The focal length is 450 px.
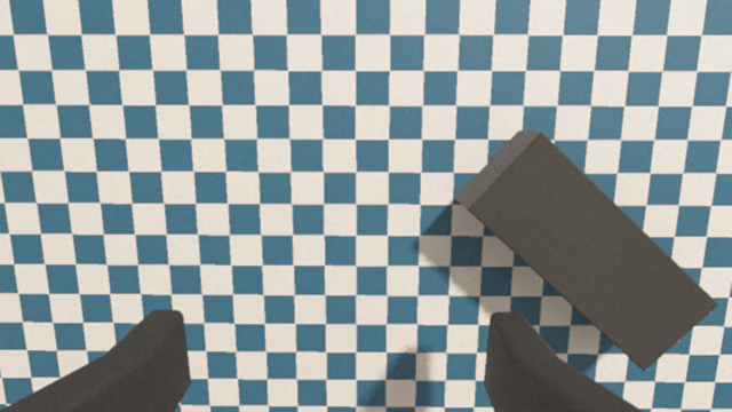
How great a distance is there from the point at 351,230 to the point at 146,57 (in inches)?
3.15

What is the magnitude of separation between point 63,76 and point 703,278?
0.209 meters

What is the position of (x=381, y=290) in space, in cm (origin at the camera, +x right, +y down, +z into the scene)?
(0.5, 2.7, 14.5)

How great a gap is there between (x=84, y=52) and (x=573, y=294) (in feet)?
0.520

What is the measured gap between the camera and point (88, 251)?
0.471 ft

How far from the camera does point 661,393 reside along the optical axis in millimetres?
151

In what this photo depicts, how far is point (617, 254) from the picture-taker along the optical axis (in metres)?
0.123

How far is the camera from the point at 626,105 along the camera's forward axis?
0.134 metres

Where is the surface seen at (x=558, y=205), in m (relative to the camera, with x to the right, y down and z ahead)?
(0.052, 0.000, 0.120)

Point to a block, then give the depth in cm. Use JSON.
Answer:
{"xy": [586, 247], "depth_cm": 12.2}

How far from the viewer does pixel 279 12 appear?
0.130 m

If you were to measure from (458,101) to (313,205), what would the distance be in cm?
5.4

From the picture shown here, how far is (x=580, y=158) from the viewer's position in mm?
137

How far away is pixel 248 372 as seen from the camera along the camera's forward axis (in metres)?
0.151

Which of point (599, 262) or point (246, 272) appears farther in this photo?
point (246, 272)

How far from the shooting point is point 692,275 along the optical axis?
5.64 inches
